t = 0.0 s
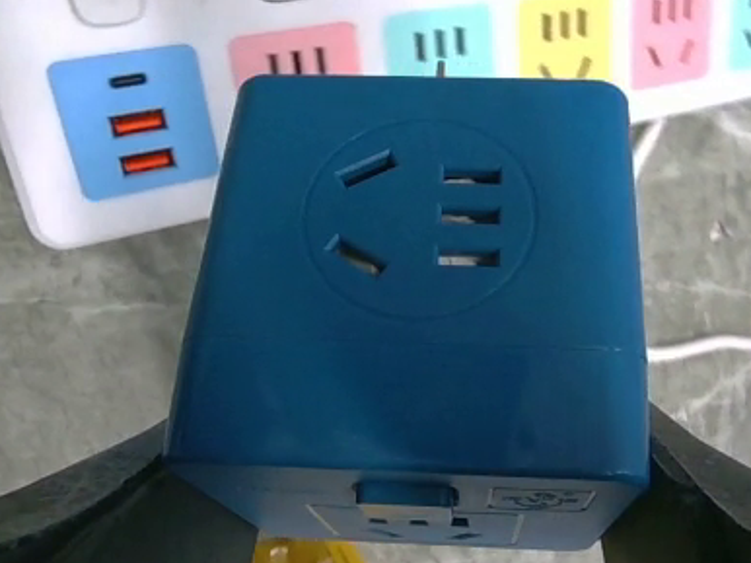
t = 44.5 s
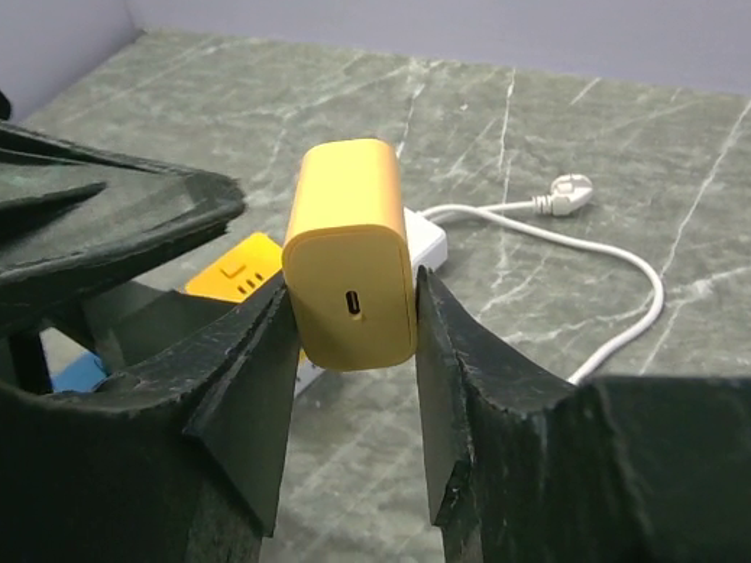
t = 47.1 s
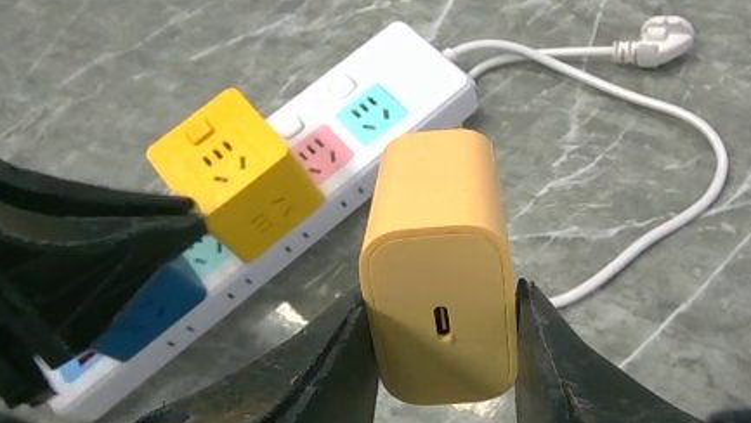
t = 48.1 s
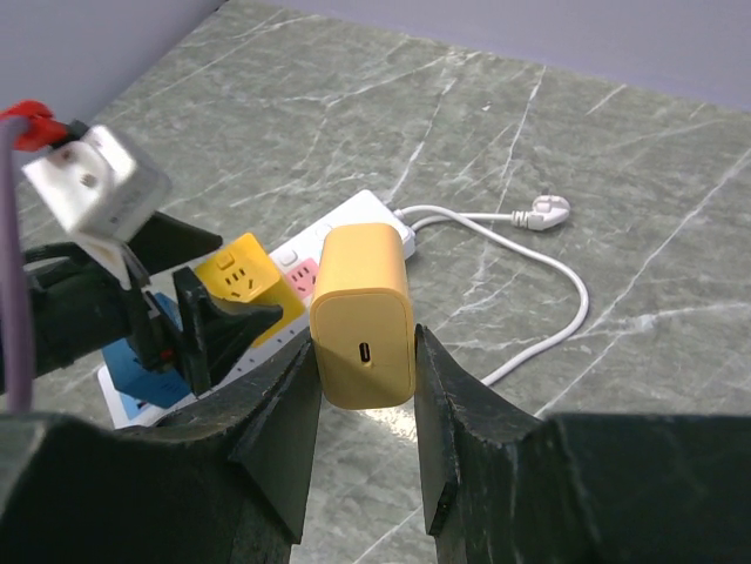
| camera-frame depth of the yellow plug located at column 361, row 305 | 0.121 m |
